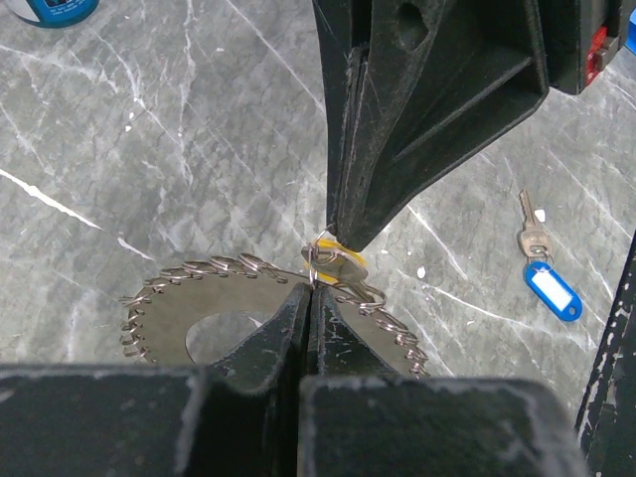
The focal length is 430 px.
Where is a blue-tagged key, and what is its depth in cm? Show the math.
Pixel: (545, 282)
Edge pixels: (529, 265), (579, 317)
Apparent size = sqrt((579 - 529)**2 + (317 - 265)**2) = 72 px
Actual size ~ 4.9 cm
Distance = focal length * actual size / apparent size = 430 * 4.9 / 72 = 29.3 cm
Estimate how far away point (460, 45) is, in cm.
11.5
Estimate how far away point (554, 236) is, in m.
0.317
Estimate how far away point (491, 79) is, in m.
0.118
